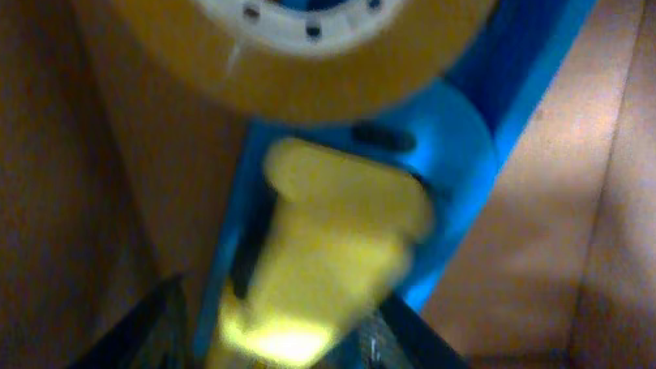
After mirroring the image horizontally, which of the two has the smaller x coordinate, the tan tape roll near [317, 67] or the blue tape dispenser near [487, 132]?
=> the blue tape dispenser
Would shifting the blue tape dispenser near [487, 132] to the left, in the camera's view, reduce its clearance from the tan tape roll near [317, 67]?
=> yes
